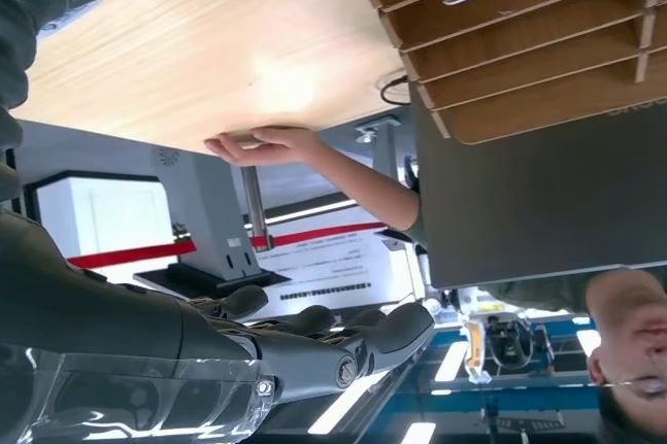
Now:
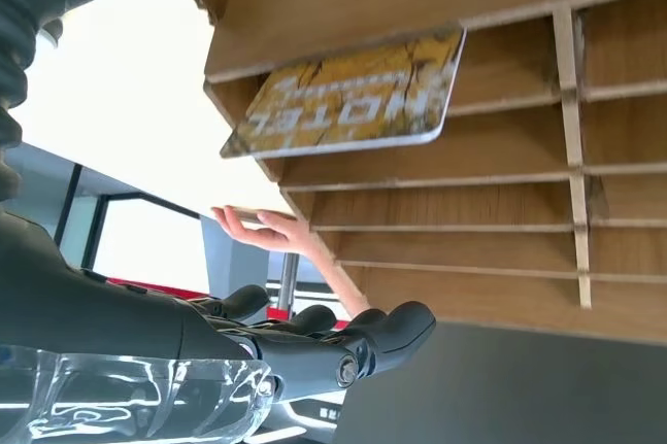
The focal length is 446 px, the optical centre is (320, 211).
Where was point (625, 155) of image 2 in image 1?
out of view
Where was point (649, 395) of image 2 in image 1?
[665, 148]
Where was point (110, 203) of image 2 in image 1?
[39, 190]
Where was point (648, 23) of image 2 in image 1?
out of view
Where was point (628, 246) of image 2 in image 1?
out of view
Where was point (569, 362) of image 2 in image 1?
[602, 146]
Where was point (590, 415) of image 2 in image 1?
[627, 178]
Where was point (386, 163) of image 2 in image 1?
[496, 1]
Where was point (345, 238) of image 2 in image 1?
[439, 87]
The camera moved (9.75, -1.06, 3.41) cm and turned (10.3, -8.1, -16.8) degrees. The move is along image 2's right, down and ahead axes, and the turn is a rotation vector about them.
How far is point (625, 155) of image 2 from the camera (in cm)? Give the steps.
Match in image 1: out of view, so can't triangulate
Depth by eye: about 11.7 cm
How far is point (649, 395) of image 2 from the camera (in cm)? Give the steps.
Match in image 1: (665, 148)
Lens distortion: small
Without the rotation = (665, 148) rotated by (-10.3, 8.1, 16.8) degrees = (775, 352)
Parallax in x = 775 - 649 = 126 px
Pixels from centre = 775 - 320 = 455 px
Depth = (focal length * move right - pixels from centre * move ahead) / parallax = (446 * 9.75 - 455 * 3.41) / 126 = (4348.5 - 1551.55) / 126 = 2796.95 / 126 = 22.2 cm
